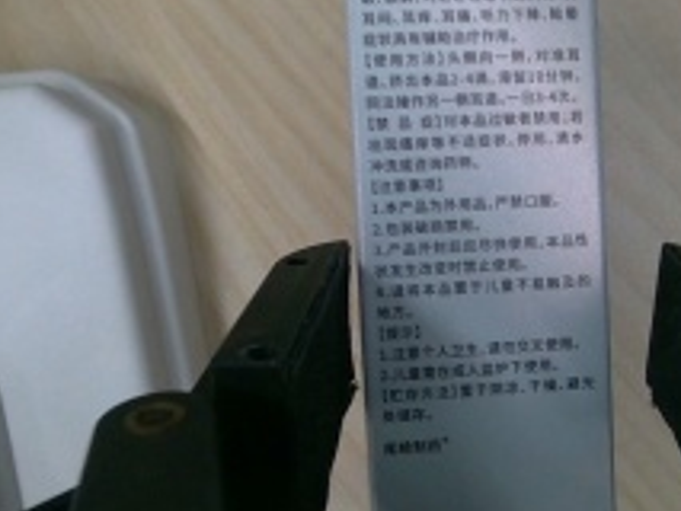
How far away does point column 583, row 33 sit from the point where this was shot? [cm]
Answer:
9.3 centimetres
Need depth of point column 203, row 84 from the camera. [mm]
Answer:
185 millimetres
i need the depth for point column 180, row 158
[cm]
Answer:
18.7 centimetres
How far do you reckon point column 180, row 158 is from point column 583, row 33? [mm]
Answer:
120 millimetres
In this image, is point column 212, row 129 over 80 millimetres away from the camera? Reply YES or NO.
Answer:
YES
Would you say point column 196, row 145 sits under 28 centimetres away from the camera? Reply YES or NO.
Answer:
YES
